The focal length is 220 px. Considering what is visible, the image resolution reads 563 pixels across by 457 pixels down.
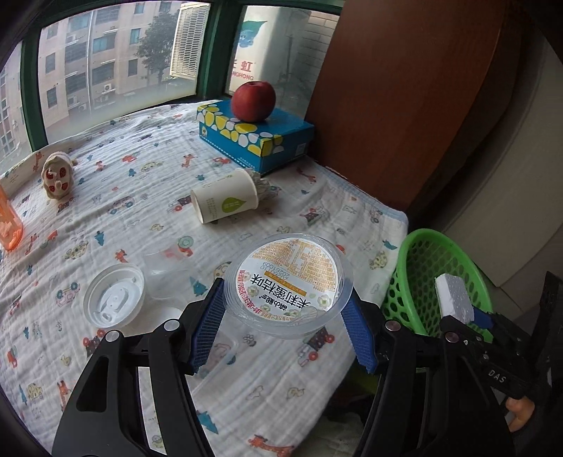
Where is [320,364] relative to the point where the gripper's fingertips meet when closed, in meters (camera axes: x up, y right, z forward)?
(-0.119, 0.042, 0.077)

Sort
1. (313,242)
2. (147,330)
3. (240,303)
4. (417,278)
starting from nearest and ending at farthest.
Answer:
1. (240,303)
2. (313,242)
3. (147,330)
4. (417,278)

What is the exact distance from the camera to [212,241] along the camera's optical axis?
0.293 m

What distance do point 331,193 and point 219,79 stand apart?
614 mm

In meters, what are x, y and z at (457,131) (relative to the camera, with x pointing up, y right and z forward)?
(0.175, 0.317, 0.270)

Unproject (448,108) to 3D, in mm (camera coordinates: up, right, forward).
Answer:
(213, 294, 258)

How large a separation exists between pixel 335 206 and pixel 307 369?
289 millimetres

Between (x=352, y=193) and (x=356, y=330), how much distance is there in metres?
0.390

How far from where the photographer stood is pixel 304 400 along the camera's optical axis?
175 millimetres

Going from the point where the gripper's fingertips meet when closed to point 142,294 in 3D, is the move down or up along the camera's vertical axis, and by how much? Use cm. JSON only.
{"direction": "down", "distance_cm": 3.9}

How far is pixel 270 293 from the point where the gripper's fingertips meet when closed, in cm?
2.2

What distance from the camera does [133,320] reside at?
188 mm

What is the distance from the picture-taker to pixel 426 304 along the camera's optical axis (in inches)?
16.06

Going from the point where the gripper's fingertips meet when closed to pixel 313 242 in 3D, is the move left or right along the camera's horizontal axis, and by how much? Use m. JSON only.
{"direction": "right", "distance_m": 0.018}

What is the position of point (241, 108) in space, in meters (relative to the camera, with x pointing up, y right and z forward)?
(0.218, -0.077, 0.350)

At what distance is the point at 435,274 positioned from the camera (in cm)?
38.2

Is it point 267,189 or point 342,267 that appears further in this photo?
point 267,189

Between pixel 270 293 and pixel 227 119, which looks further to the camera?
pixel 227 119

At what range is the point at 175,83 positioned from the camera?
1.827 ft

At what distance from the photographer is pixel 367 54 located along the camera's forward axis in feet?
0.947

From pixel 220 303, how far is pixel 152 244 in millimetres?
218

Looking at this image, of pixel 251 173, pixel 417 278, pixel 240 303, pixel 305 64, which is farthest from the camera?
pixel 305 64

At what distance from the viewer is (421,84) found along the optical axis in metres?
0.265

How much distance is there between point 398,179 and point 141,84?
2.505 ft

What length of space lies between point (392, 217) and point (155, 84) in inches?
30.64

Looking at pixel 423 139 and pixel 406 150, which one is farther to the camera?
pixel 406 150

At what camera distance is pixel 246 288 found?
113mm
